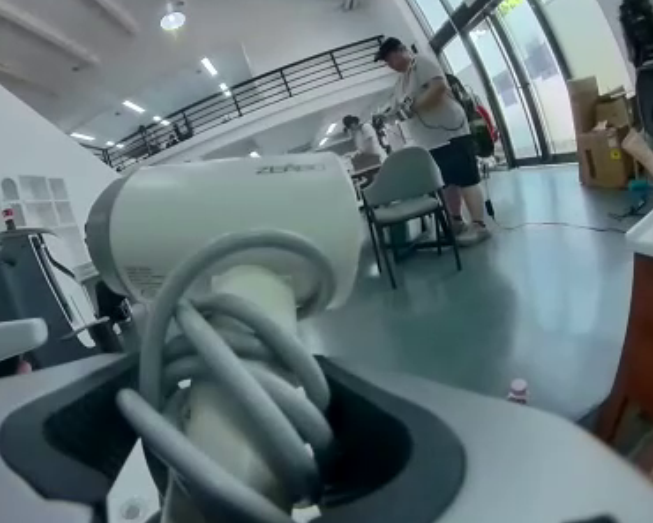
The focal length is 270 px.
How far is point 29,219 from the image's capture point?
1.447 metres

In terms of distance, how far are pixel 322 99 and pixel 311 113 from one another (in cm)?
38.5

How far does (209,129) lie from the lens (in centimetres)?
504.4

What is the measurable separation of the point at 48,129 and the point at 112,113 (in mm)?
4632

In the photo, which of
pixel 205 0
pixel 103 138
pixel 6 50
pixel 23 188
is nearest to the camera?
pixel 23 188

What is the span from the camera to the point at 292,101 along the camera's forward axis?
5.137 metres

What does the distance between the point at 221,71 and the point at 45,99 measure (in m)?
4.938

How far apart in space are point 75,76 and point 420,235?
8268mm

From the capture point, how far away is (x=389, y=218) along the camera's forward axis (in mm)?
1688

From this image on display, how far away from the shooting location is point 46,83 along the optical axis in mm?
3135

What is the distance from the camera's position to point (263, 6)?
4.422 m

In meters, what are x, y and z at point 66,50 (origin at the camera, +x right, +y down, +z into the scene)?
(-5.279, -4.674, 2.784)

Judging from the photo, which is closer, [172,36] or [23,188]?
[23,188]

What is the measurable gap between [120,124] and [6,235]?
7337mm

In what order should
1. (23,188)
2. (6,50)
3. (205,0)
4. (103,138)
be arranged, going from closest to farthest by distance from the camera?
(23,188)
(6,50)
(205,0)
(103,138)

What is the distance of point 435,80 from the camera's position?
1635 mm

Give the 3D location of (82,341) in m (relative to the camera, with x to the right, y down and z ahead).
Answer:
(-1.308, 0.518, 1.059)

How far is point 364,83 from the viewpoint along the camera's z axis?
5.220 metres

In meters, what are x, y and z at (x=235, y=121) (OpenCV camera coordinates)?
(-1.831, -3.081, 5.075)

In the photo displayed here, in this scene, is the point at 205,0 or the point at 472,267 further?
the point at 205,0

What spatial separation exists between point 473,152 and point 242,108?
5.167 meters

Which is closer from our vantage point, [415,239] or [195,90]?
[415,239]

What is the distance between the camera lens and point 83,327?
0.997 ft
